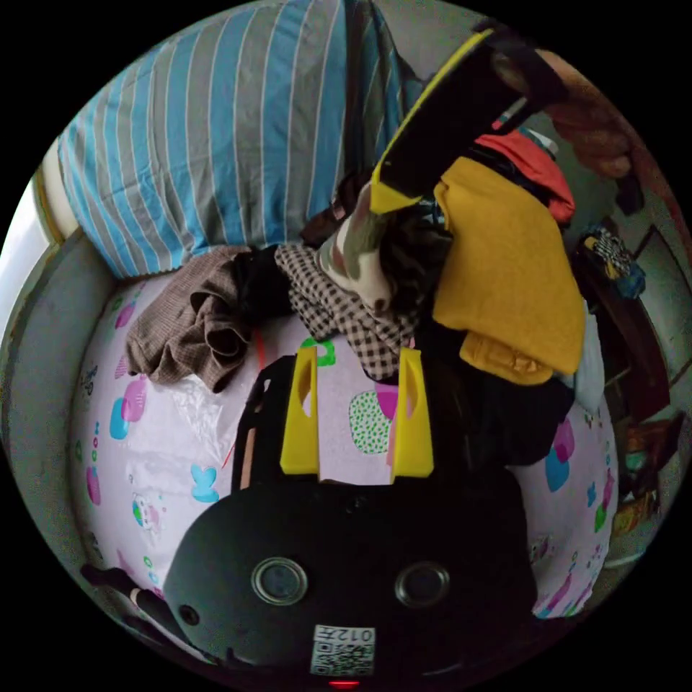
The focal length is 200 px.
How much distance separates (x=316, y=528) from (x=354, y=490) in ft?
0.050

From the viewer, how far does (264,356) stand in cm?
31.9

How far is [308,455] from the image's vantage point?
0.215 ft

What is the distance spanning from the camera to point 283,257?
0.349 metres

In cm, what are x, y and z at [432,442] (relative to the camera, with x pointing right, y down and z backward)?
(3.2, 3.4, -6.9)

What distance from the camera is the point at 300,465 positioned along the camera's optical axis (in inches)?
2.47

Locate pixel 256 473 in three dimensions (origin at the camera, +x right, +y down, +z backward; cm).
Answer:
(-3.2, 4.2, -6.0)

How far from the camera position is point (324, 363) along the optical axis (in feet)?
0.998

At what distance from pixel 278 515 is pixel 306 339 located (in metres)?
0.306

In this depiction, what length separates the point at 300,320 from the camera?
0.358 meters

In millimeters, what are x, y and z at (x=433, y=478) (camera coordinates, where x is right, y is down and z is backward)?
(29, 43, -58)

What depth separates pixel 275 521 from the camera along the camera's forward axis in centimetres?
4.1

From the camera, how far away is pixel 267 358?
31.8cm

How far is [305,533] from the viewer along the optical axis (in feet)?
0.128

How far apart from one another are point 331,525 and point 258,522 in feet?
0.066

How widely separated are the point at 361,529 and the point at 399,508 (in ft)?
0.039
